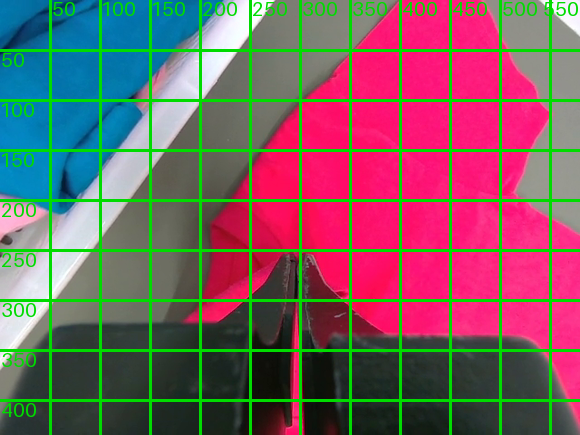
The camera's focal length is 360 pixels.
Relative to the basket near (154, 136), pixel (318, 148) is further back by 13.0 cm.
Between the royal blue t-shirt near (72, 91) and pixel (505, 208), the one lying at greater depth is pixel (505, 208).
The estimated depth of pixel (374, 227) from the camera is 29.3 cm.
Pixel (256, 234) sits 25.6 cm from the camera.
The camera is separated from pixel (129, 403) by 3.0 cm.
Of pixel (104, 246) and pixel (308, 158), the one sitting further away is pixel (308, 158).
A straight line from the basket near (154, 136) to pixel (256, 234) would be 12.7 cm long.
